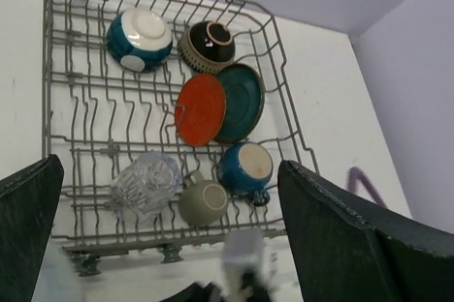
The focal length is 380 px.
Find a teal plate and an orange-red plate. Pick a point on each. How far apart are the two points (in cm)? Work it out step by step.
Teal plate: pixel (242, 84), depth ~ 63.9 cm
Orange-red plate: pixel (201, 102), depth ~ 61.6 cm
Gap in the image plane ~ 7.6 cm
Depth gap = 63.9 - 61.6 = 2.3 cm
Straight-line distance = sqrt(gap in the image plane**2 + depth gap**2) = sqrt(7.6**2 + 2.3**2) = 7.9 cm
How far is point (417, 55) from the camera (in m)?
0.879
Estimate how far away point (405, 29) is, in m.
0.911
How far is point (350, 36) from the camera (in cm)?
102.8
